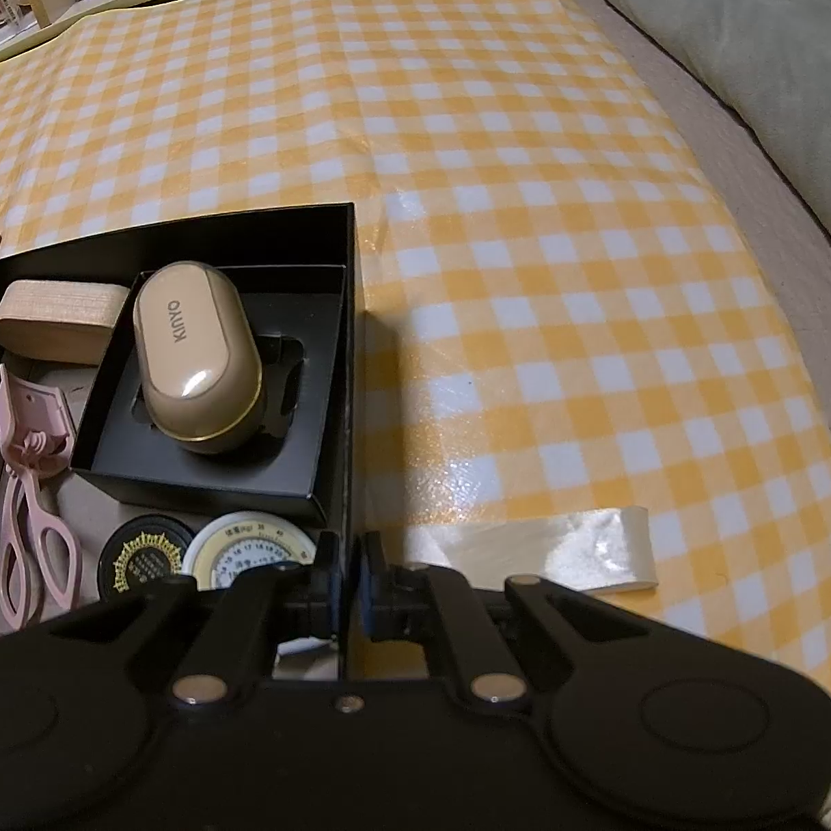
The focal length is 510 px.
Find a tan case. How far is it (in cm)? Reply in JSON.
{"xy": [195, 359], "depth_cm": 15.6}
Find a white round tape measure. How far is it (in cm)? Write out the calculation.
Pixel: (249, 547)
Edges: (181, 564), (300, 529)
Apparent size = √((300 − 181)² + (564 − 529)²) = 124 px
Actual size ≈ 4.3 cm
Depth = focal length × actual size ÷ apparent size = 510 × 4.3 ÷ 124 = 17.7 cm
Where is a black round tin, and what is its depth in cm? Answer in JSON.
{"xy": [143, 558], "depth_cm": 17.8}
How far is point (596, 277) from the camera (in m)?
0.236
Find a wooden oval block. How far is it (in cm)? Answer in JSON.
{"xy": [59, 322], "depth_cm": 20.5}
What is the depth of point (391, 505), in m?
0.198
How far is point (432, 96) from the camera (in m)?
0.300
